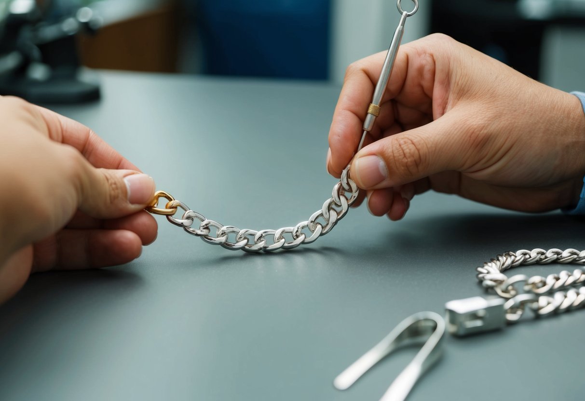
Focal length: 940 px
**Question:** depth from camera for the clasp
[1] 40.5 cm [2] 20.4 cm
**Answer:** 1

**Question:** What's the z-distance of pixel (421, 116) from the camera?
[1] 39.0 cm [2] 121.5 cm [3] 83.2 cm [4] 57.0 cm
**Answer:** 4

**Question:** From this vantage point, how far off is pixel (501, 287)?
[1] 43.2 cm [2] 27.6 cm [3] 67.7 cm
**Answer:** 1

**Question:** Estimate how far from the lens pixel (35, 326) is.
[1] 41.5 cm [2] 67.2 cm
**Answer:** 1

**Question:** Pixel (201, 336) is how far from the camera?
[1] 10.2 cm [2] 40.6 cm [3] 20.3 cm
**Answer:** 2

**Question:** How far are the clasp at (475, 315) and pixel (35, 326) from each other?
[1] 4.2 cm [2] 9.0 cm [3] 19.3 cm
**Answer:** 3

